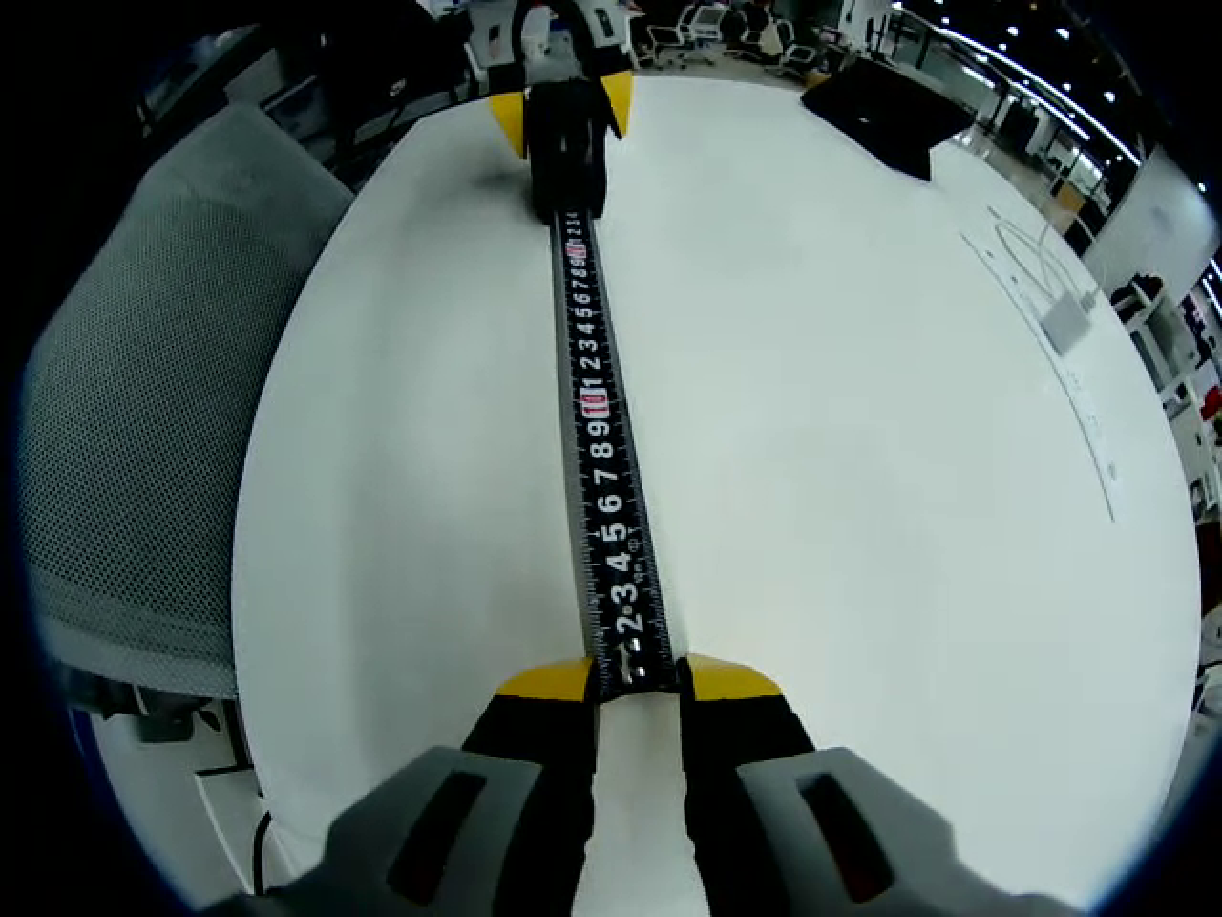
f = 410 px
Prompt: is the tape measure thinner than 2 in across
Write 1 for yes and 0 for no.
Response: 1

